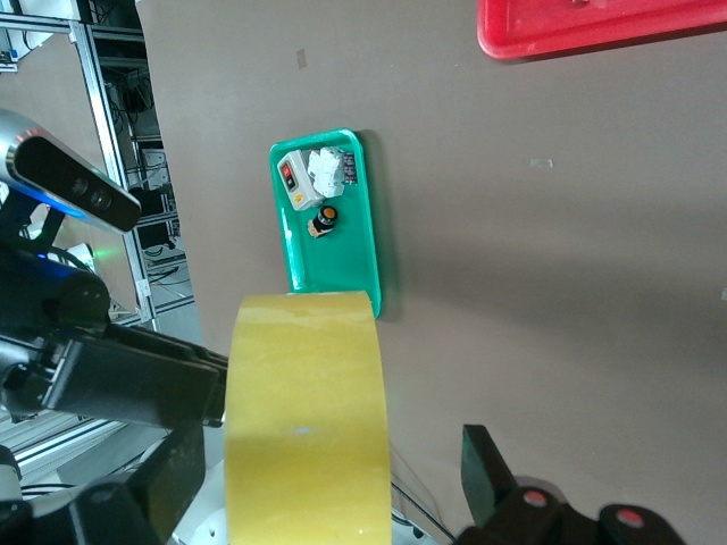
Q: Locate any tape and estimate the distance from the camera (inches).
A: column 304, row 421, 5 inches
